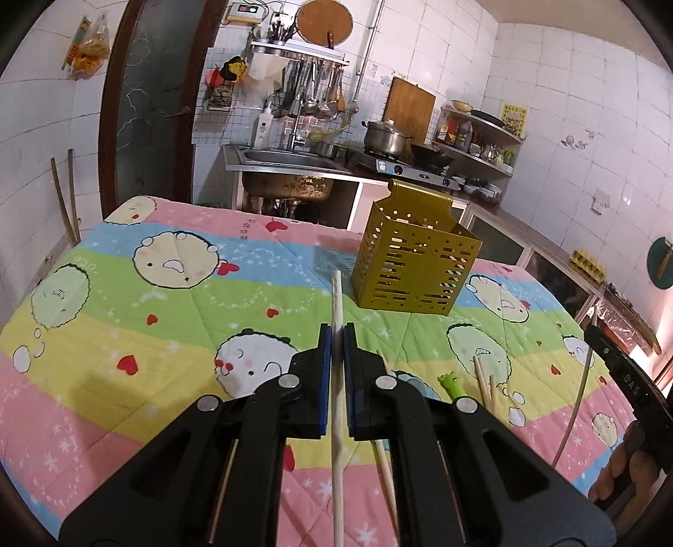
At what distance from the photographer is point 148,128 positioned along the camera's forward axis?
1032 mm

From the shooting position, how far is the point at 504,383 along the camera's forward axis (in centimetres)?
27.0

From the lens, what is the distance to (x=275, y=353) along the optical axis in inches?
9.94

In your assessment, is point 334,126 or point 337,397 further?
point 334,126

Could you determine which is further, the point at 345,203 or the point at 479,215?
the point at 479,215

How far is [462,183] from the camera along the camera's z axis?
194.7 cm

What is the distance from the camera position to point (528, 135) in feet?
4.960

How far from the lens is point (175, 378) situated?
189 millimetres

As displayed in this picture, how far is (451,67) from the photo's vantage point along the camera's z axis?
1520 millimetres

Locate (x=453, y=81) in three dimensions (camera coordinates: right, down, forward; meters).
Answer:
(0.986, -1.569, 1.606)

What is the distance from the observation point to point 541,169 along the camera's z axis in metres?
1.480

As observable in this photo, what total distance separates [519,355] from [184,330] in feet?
1.516

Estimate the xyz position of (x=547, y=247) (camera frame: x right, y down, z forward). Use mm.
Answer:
(1328, -128, 1241)

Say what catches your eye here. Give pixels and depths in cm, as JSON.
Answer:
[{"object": "quilt-covered desk", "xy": [125, 303], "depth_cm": 22.8}, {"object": "yellow holder", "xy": [414, 269], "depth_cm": 33.0}]

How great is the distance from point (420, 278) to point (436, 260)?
0.108 ft

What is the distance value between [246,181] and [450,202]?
96.2cm

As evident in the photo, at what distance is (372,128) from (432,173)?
0.462 m

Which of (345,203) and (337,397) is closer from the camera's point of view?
(337,397)
